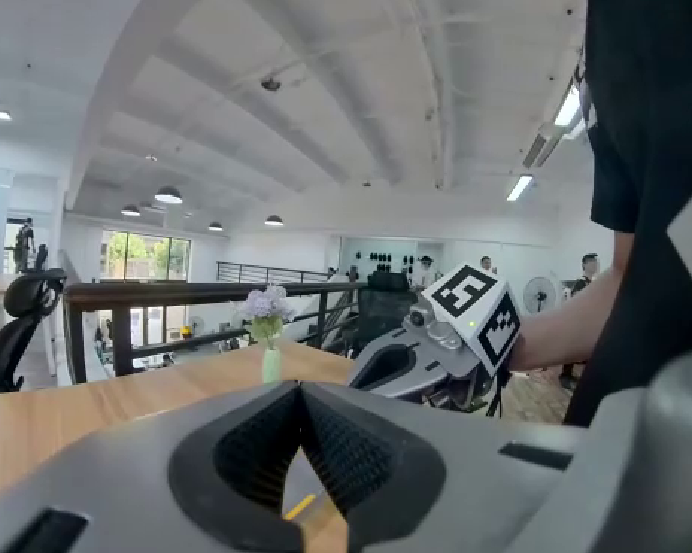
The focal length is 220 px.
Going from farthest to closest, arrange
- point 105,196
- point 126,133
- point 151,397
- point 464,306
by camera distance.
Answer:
1. point 105,196
2. point 126,133
3. point 151,397
4. point 464,306

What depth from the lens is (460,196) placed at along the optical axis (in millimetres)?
5485

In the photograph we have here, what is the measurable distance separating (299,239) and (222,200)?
261.0cm

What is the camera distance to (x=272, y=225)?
6326 millimetres

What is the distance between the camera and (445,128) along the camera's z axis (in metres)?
3.10

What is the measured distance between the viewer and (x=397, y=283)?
2.06 meters

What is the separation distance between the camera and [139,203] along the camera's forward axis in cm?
442.3

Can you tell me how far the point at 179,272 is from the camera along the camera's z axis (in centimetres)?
505.7

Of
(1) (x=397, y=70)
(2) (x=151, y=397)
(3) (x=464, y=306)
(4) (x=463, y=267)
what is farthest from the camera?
(1) (x=397, y=70)

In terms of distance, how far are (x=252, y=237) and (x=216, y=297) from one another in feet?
19.23

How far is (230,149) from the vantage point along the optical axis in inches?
161.64

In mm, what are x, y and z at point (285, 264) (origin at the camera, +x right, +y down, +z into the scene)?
(-1714, -343, 6244)

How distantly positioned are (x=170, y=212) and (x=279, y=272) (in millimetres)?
3594

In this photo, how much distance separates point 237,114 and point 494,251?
20.583ft

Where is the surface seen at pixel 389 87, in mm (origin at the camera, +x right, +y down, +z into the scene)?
(731, -2635, 2639)

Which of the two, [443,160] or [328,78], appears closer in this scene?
[328,78]

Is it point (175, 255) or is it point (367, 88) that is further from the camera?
point (175, 255)

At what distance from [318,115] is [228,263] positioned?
4.55 m

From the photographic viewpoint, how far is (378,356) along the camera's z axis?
23.9 cm

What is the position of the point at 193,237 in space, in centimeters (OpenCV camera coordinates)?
(-420.8, -109.4, 527.7)

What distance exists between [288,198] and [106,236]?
17.565 ft

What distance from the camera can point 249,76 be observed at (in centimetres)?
241.8

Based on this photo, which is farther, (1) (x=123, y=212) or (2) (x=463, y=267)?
(1) (x=123, y=212)
